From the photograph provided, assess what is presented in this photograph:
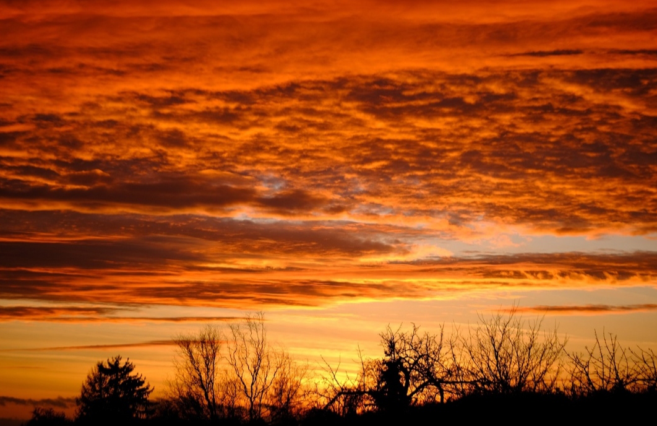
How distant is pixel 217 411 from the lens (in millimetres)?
40035

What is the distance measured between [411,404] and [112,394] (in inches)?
2627

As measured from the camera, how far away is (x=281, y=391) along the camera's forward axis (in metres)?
42.2

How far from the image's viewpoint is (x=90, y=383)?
75.3 meters

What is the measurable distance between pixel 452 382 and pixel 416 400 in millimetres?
1661

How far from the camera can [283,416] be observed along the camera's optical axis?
1966cm

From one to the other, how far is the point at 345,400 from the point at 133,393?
6993cm

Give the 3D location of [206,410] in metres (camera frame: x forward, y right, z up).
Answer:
(41.22, -8.03, -13.10)

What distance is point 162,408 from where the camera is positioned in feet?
140

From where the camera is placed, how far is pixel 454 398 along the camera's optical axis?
15.3 m

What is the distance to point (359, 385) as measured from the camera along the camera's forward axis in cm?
1523

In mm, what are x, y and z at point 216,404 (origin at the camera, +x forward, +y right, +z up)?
(41909, -7537, -12903)

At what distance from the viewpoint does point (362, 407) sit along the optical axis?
576 inches

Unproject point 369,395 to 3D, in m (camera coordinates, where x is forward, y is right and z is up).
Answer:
(14.57, 0.95, -4.27)

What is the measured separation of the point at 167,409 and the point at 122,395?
37.2 metres

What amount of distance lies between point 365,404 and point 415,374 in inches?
89.7

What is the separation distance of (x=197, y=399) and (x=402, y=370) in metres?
30.5

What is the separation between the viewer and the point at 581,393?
12295 mm
